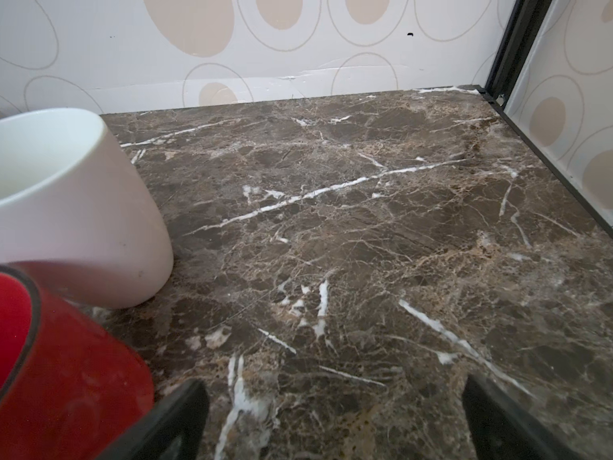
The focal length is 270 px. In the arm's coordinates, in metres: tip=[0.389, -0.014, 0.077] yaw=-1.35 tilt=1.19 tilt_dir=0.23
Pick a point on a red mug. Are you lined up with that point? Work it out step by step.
Red mug: pixel (16, 373)
Where the gripper would land if it went straight down: (340, 426)
Error right in the picture: about -0.099 m
Error up in the picture: about 0.000 m
Picture right, in the arm's axes = (cos(yaw), sin(yaw)) = (cos(-1.35), sin(-1.35)) = (0.219, -0.976)
Picture up, in the arm's axes = (-sin(yaw), cos(yaw)) = (0.976, 0.219)
Move = error right * picture right + error up * picture up = -0.099 * (0.219, -0.976) + 0.000 * (0.976, 0.219) = (-0.022, 0.097) m
Goal = tip + move = (0.389, -0.014) + (-0.022, 0.097) = (0.367, 0.083) m
Length of the move = sqrt((-0.022)^2 + 0.097^2) = 0.099 m
Lined up (within 0.02 m)? 0.099 >= 0.02, so no
